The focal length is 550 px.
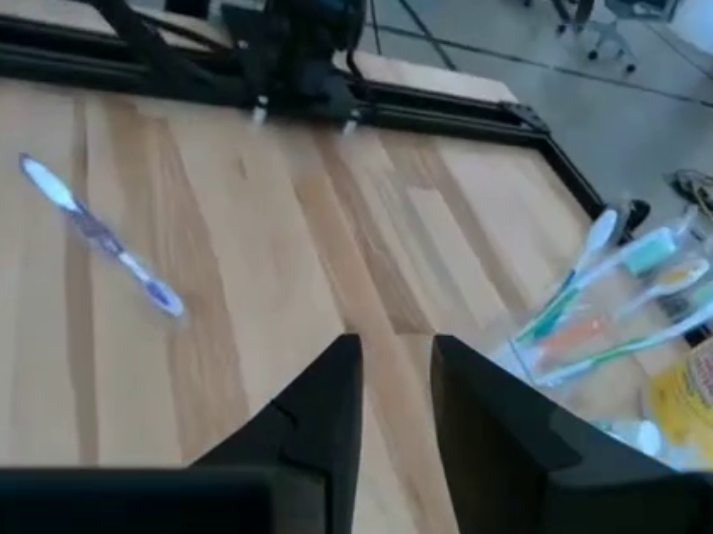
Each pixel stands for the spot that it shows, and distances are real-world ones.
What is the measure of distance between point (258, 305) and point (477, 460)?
345 millimetres

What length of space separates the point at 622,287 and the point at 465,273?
0.177 m

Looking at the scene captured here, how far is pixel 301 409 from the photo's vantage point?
73 millimetres

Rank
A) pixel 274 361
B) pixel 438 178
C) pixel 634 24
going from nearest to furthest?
pixel 274 361
pixel 438 178
pixel 634 24

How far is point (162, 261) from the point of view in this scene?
15.92 inches

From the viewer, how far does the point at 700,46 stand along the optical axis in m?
5.530

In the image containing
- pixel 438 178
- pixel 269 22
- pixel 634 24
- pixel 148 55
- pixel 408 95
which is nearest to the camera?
pixel 148 55

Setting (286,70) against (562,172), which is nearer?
(286,70)

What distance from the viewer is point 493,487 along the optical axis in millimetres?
74

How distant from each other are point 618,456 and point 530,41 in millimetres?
4547

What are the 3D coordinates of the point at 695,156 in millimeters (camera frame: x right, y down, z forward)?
(2298, -751, 3769)

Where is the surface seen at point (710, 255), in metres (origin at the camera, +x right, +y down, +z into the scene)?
(0.214, -0.007, 0.337)

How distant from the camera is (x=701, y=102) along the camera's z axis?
4736 millimetres

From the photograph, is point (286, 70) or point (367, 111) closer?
point (286, 70)

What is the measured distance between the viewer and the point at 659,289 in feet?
1.165

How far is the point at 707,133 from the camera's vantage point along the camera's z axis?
420.8cm

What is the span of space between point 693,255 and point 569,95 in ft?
12.095

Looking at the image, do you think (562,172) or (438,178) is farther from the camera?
(562,172)

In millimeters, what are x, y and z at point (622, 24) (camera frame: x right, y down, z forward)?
(2407, -2204, 5007)

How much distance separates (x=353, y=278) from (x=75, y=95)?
0.301 m

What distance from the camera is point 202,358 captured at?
365 mm

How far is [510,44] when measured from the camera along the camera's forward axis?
12.646 feet

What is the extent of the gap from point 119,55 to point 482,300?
1.376ft
